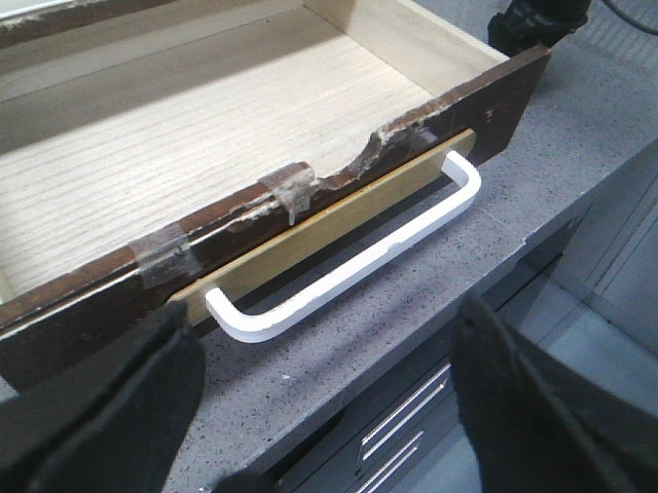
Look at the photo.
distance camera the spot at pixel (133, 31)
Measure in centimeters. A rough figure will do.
37

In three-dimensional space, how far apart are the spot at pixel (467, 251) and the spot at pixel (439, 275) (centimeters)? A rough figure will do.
4

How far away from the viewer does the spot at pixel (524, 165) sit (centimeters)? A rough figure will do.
50

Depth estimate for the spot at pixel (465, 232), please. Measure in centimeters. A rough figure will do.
44

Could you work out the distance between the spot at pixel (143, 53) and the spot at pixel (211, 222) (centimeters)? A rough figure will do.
24

